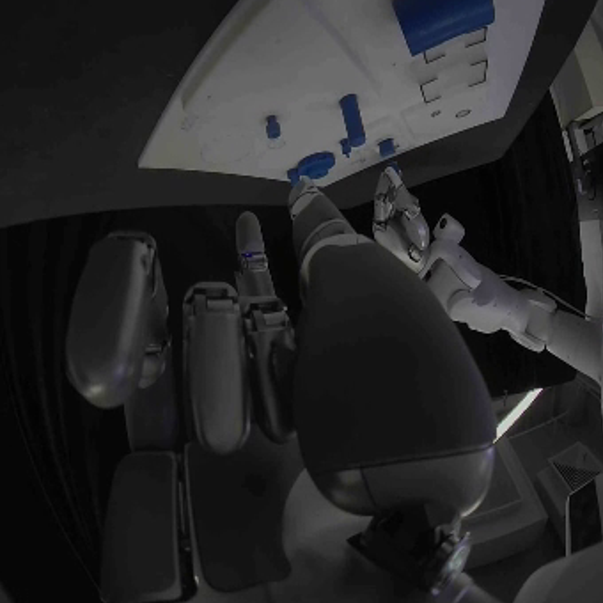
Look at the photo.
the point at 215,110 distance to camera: 15.4 centimetres.
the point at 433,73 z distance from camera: 14.9 centimetres.
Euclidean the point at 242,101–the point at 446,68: 17.7 centimetres.
